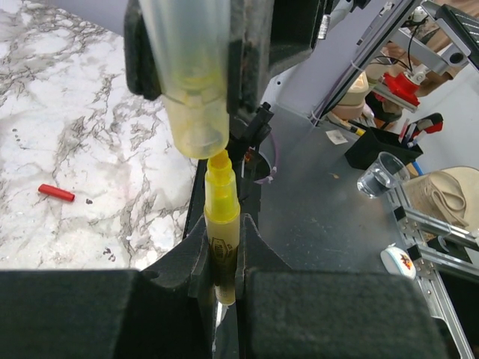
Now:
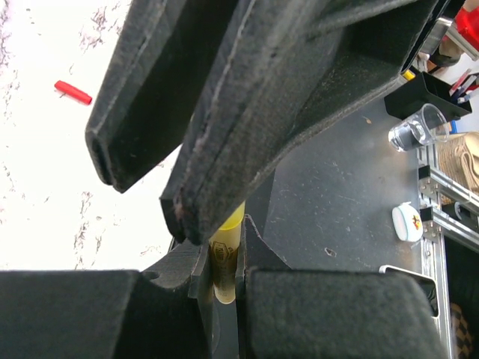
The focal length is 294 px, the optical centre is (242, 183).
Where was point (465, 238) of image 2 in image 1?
[460, 270]
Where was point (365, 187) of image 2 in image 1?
[348, 237]
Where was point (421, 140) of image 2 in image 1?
[387, 184]
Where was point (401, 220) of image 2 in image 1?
[391, 262]
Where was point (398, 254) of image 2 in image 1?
hidden
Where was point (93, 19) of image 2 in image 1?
[72, 129]
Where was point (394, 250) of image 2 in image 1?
hidden
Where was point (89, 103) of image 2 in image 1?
[72, 200]
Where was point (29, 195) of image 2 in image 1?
hidden
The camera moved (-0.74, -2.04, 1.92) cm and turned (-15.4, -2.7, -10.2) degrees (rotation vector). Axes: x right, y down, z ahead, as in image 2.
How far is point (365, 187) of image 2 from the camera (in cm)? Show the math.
Same point in image 1: (348, 237)
Lens distortion: small
Without the rotation = (348, 237) rotated by (15.4, 2.7, 10.2) degrees = (357, 177)
Parallax in y = 177 − 187 = -10 px
Pixels from centre = 177 − 183 = -6 px
Depth = (focal length × move down − pixels from centre × move ahead) / parallax = (294 × (-2.04) − (-6) × 1.92) / (-10) = (-599.76 − (-11.52)) / (-10) = -588.24 / (-10) = 58.8 cm
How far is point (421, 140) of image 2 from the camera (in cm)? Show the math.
Same point in image 1: (387, 184)
Lens distortion: small
Without the rotation = (387, 184) rotated by (15.4, 2.7, 10.2) degrees = (413, 131)
Parallax in y = 131 − 140 = -9 px, too small to triangulate
Depth by eye ≈ 62.3 cm
